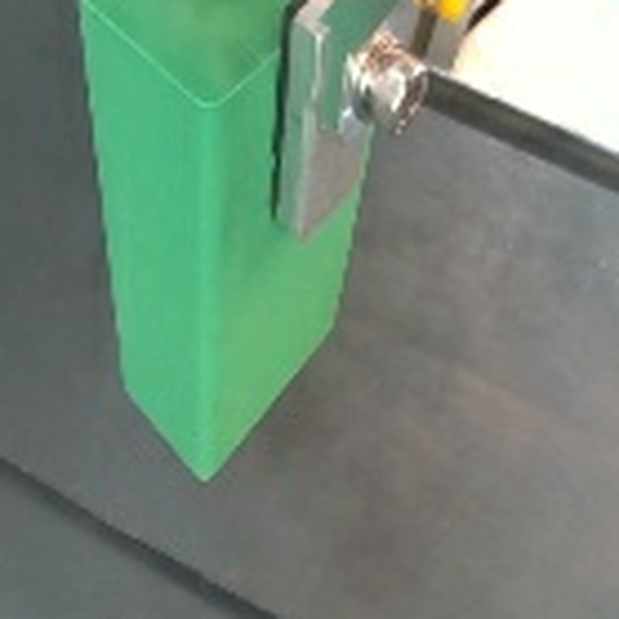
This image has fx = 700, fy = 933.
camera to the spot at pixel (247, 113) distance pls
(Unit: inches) 5.0 in
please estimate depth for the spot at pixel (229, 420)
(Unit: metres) 0.193 m
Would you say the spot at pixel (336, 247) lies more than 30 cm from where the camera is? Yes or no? no
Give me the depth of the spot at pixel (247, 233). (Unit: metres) 0.150 m
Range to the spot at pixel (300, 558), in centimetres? 34.4 cm
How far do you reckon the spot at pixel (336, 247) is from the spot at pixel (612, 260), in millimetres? 174 mm
